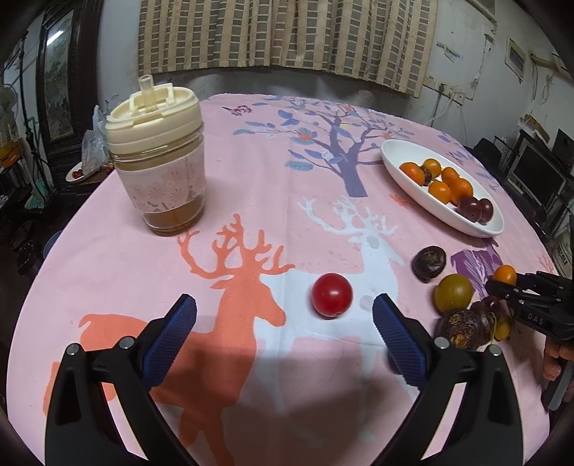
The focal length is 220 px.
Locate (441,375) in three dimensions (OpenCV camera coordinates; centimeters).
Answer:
(5.0, 4.5, 4.6)

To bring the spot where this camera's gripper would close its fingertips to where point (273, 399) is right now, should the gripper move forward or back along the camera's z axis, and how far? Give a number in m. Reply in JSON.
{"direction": "back", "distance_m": 0.025}

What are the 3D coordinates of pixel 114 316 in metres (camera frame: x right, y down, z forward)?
(-0.127, 0.061, 0.122)

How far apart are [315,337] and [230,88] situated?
1167 millimetres

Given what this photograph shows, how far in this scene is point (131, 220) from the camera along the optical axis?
19.1cm

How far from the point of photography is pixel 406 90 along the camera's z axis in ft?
2.546

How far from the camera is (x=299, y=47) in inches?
27.80

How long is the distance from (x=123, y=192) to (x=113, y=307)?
157mm

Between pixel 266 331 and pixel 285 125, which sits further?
pixel 285 125

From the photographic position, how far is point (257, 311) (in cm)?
14.5

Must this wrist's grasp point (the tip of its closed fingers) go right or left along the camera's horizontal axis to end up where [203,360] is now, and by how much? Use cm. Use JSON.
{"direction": "left", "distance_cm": 5.0}

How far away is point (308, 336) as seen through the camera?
0.137 metres

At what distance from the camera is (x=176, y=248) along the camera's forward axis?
178 millimetres

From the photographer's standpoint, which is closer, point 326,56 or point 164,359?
point 164,359

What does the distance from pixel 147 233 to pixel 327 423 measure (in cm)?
21.4

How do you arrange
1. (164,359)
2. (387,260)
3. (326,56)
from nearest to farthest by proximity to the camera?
(164,359) < (387,260) < (326,56)

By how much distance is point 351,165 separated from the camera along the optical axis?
1.018 feet

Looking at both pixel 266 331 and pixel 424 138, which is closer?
pixel 266 331

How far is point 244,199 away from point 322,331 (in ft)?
0.497

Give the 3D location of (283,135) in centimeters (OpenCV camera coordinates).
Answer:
(0.0, -17.7, 36.1)

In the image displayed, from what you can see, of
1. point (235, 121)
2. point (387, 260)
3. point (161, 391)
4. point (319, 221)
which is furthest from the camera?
point (235, 121)

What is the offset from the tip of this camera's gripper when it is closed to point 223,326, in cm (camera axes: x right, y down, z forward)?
(-4.0, 2.5, 0.4)

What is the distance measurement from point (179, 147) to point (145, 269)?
102 millimetres

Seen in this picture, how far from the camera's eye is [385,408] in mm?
101

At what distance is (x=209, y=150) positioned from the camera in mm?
296

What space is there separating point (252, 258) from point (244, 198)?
80 millimetres

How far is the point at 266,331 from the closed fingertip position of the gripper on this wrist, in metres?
0.031
